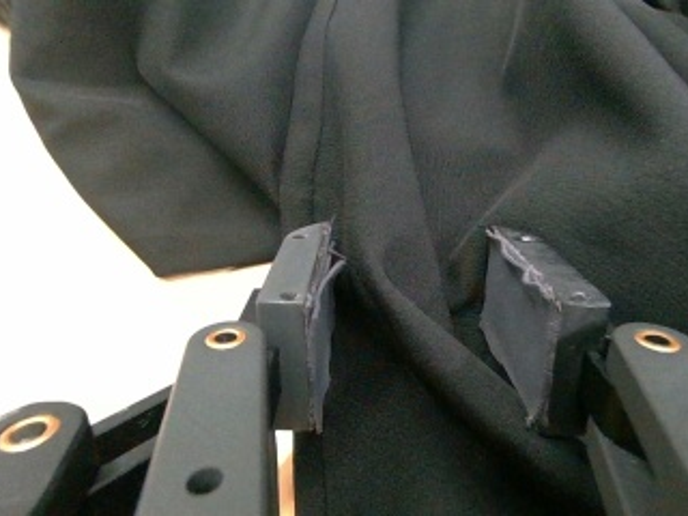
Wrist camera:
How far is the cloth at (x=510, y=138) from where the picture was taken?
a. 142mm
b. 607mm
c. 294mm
a

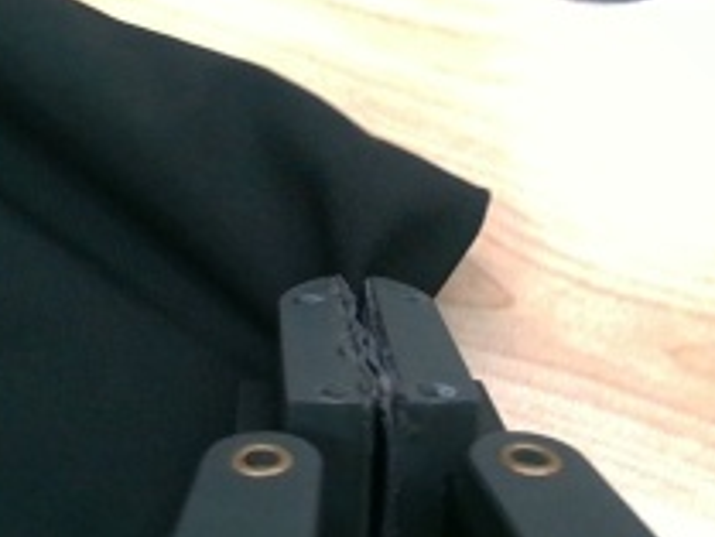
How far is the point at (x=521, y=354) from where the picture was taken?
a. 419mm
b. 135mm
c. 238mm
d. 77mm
b

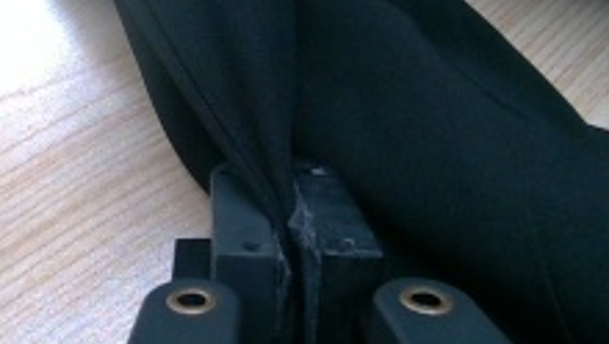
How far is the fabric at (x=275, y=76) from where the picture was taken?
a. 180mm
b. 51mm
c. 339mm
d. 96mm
d

